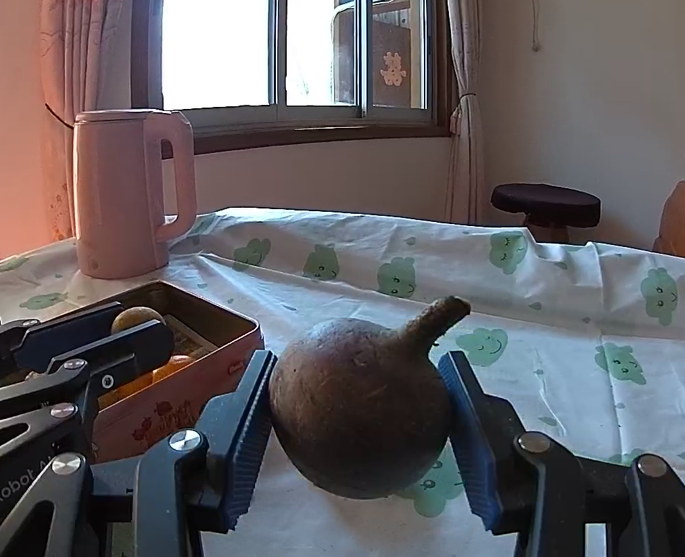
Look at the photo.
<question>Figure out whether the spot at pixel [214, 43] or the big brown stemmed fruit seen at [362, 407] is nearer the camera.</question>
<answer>The big brown stemmed fruit seen at [362, 407].</answer>
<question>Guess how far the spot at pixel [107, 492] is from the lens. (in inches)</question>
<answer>2.6 in.</answer>
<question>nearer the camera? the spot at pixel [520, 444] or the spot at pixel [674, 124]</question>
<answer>The spot at pixel [520, 444].</answer>
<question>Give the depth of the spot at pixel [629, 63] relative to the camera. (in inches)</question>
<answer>66.4 in.</answer>
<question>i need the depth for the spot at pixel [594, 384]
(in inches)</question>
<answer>10.7 in.</answer>
